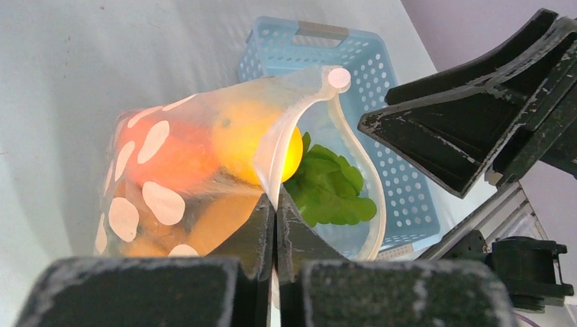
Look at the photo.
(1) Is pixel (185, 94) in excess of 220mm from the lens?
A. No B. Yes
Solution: B. Yes
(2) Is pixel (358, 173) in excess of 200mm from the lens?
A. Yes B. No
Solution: A. Yes
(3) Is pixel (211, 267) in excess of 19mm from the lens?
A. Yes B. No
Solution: A. Yes
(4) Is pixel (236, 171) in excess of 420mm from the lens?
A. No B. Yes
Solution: A. No
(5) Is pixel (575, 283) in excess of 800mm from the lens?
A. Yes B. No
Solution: B. No
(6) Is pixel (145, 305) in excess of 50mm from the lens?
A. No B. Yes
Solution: A. No
